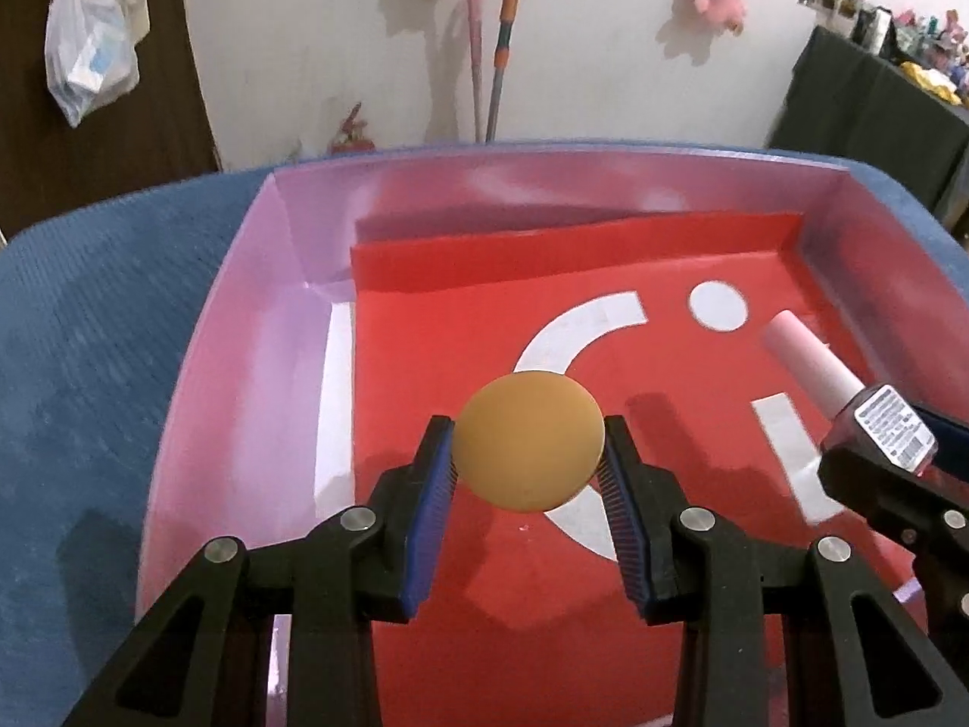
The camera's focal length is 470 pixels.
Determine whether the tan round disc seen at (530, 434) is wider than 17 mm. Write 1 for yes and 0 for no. 1
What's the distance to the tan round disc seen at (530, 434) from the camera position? approximately 10 cm
